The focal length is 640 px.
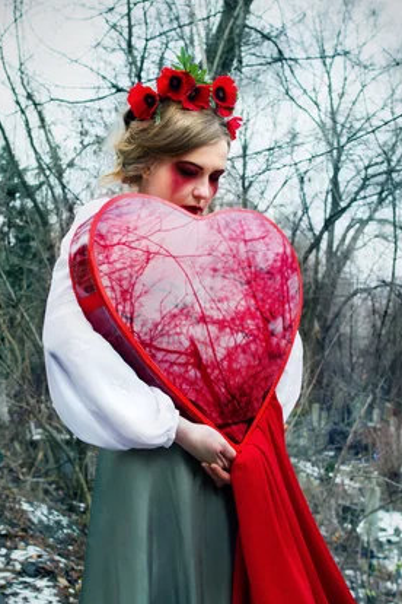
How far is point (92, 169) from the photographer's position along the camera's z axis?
409 centimetres

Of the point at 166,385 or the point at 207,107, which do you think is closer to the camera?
the point at 166,385

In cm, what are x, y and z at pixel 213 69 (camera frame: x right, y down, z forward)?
(7, -135, 380)

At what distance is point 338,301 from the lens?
4.28 m

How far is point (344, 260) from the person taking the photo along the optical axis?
165 inches

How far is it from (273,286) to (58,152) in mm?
2799

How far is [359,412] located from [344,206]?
1.38 meters

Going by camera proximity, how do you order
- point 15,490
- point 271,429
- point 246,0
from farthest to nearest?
point 15,490 > point 246,0 > point 271,429

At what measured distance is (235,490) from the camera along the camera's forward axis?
4.68ft

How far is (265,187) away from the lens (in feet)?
13.4

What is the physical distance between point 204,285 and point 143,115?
55 cm

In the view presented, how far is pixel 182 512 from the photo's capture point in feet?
4.66

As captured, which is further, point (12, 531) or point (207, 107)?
point (12, 531)

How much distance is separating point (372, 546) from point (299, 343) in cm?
335

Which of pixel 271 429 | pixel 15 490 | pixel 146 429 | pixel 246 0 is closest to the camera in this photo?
pixel 146 429

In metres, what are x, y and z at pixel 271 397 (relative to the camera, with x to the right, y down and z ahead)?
(0.18, 0.24, 1.62)

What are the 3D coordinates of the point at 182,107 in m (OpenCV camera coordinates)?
(-0.05, -0.52, 1.76)

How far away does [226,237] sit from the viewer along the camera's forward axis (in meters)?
1.61

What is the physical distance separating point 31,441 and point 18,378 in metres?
1.21

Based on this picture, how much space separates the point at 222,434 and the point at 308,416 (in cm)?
297

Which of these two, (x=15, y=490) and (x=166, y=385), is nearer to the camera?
(x=166, y=385)

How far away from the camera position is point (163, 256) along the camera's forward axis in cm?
151

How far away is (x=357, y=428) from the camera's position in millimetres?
4255
